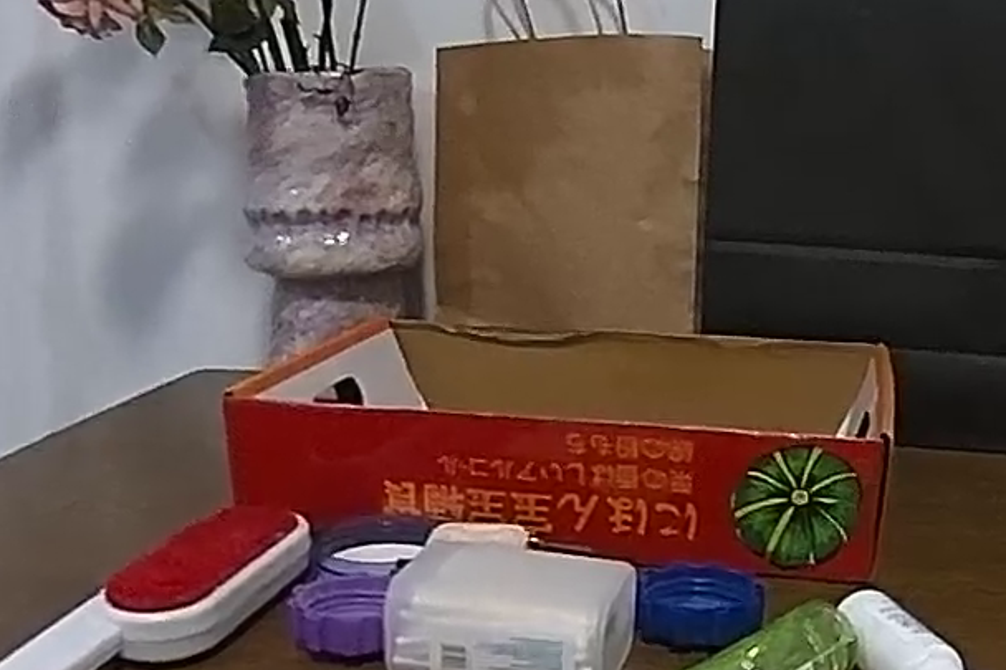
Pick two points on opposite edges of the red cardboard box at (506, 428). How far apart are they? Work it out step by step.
Real span ≈ 32.5 cm
Endpoints: (224, 401), (886, 466)
Span in the image = √((886 − 224)² + (466 − 401)²) = 665 px
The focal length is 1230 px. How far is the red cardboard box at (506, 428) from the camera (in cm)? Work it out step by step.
Distance from the camera = focal length × real span / span in the image = 1230 × 32.5 / 665 = 60.1 cm
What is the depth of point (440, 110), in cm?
89.9
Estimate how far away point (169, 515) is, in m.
0.65
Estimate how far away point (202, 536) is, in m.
0.53
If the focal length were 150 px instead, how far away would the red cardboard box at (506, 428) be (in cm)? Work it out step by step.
Distance from the camera = focal length × real span / span in the image = 150 × 32.5 / 665 = 7.3 cm
